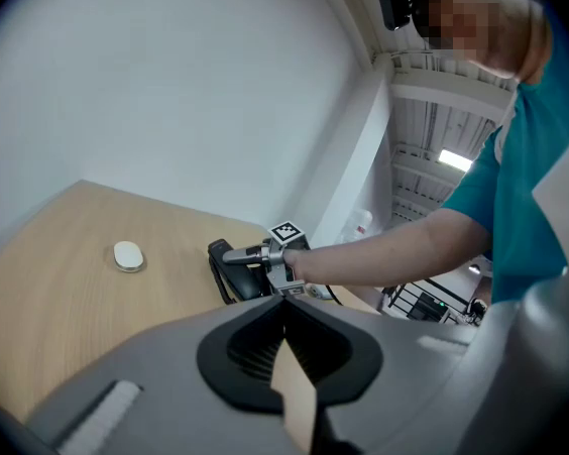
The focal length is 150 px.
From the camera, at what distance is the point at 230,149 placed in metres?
0.632

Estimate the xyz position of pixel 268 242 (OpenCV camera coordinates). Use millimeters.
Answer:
(-32, 32, 315)

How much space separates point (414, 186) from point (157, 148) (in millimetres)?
4479

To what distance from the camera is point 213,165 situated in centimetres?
61.4

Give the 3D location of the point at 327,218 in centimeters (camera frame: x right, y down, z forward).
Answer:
(31.0, -6.5, 108.5)

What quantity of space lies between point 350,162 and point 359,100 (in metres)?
0.579

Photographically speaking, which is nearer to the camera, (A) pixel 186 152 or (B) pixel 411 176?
(A) pixel 186 152

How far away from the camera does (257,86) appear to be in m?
0.551

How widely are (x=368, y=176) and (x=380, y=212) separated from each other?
1728 millimetres

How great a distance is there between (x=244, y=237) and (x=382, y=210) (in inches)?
145.07

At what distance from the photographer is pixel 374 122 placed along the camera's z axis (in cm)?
100.4

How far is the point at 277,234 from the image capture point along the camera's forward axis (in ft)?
1.048

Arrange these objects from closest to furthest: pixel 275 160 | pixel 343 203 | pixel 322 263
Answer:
pixel 322 263 → pixel 275 160 → pixel 343 203

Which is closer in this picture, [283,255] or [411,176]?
[283,255]

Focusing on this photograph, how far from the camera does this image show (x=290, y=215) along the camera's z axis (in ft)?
3.676

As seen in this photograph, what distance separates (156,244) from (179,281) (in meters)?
0.132

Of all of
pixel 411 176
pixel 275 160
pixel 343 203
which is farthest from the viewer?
pixel 411 176

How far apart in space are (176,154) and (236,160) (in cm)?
27.6

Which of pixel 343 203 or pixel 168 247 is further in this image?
pixel 343 203

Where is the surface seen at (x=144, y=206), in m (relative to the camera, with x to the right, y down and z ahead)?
(-0.483, -0.073, 0.409)

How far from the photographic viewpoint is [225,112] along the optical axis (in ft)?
1.745

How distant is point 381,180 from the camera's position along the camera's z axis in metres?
2.370

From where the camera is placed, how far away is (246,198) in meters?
0.814
